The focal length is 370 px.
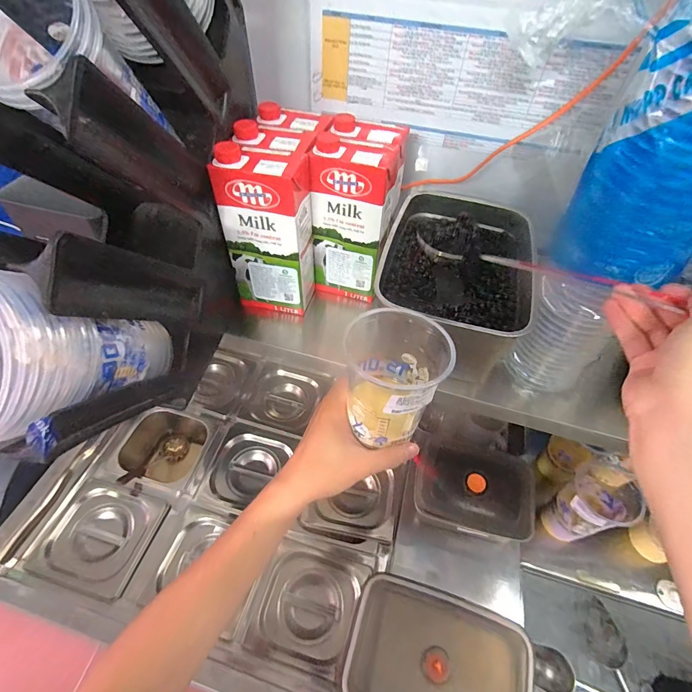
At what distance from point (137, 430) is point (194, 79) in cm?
68.8

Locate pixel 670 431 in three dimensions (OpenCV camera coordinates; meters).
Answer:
(0.208, 0.055, 0.239)

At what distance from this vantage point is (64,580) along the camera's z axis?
0.616 metres

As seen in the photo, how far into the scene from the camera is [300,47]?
517 millimetres

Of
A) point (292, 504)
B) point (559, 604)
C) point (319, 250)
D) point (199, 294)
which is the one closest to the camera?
point (292, 504)

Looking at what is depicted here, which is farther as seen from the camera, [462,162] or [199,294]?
[462,162]

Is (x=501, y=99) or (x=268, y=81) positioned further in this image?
(x=268, y=81)

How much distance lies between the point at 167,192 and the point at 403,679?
0.680 meters

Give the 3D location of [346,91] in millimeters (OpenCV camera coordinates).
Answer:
(1, -369, 540)

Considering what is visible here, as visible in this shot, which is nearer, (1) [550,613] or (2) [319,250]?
(2) [319,250]

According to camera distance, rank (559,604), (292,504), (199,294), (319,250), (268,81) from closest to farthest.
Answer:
(292,504)
(199,294)
(319,250)
(268,81)
(559,604)

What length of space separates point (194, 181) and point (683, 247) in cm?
44.5

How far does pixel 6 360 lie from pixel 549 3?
486 mm

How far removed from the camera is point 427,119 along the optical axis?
0.543 metres

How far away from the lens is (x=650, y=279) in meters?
0.319

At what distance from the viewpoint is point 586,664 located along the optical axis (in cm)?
78.3

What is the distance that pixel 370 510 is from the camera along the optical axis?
704 millimetres

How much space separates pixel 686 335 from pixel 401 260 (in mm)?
304

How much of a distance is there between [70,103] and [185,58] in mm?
152

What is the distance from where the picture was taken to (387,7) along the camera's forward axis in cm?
45.7

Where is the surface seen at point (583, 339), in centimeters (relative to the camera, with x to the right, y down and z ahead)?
(25.8, -0.7, 40.5)

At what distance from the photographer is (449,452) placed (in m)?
0.633

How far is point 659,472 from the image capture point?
0.793ft
